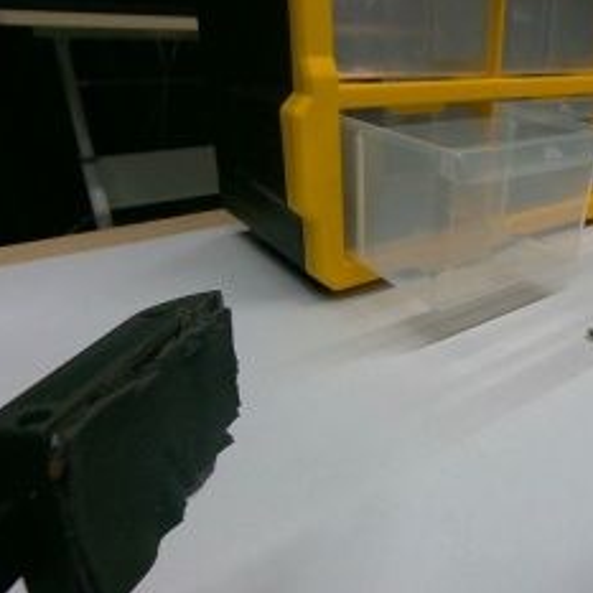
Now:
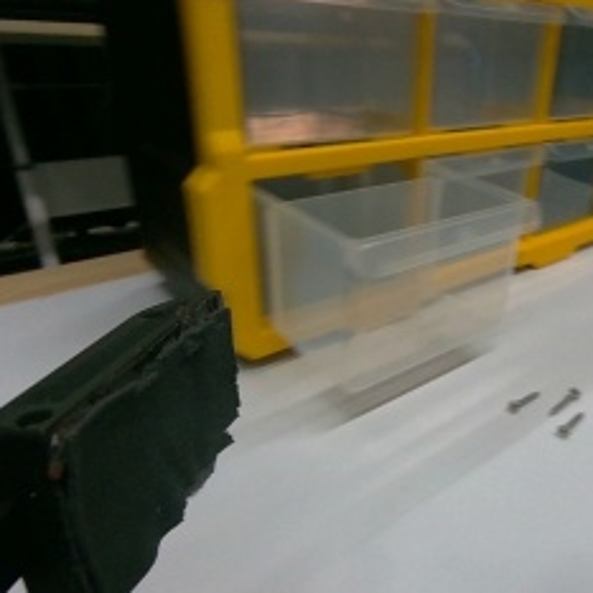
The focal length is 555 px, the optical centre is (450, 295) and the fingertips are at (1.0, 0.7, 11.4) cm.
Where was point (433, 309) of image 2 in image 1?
[507, 251]
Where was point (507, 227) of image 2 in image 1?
[588, 152]
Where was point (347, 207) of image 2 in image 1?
[429, 135]
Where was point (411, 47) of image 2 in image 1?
out of view
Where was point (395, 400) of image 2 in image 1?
[475, 328]
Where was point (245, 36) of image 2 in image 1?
out of view
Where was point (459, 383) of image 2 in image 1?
[535, 315]
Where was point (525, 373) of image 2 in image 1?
out of view
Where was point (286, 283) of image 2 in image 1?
[370, 212]
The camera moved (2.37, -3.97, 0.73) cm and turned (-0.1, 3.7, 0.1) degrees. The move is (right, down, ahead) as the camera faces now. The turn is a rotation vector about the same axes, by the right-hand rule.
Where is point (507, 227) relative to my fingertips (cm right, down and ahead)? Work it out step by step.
In image 1: (588, 152)
Lens distortion: small
Without the rotation = (588, 152) rotated by (0.1, -3.7, -0.1) degrees = (550, 153)
Disparity in y = 153 - 227 = -74 px
Pixels from centre = 153 - 295 = -142 px
Depth = (focal length * move down - pixels from centre * move ahead) / disparity = (555 * (-3.97) - (-142) * 0.73) / (-74) = (-2203.35 - (-103.66)) / (-74) = -2099.69 / (-74) = 28.4 cm
Right of the camera = (x - centre x) * depth / focal length = (507 - 450) * 28.4 / 555 = 2.9 cm
Down from the camera = (y - centre y) * depth / focal length = (227 - 295) * 28.4 / 555 = -3.5 cm
Offset = (right, down, depth) - fingertips = (2.9, -3.5, 28.4) - (1.0, 0.7, 11.4) = (1.9, -4.2, 17.0) cm
If I closed now, would that point be between the fingertips? no
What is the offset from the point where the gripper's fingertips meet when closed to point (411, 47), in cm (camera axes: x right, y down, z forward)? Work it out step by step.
In image 1: out of view, so can't triangulate
Depth by eye ~ 31.8 cm
Right of the camera ~ -2.3 cm
Down from the camera ~ -14.4 cm
Offset = (right, down, depth) - fingertips = (-2.3, -14.4, 31.8) - (1.0, 0.7, 11.4) = (-3.3, -15.1, 20.4) cm
If I closed now, would that point be between the fingertips? no
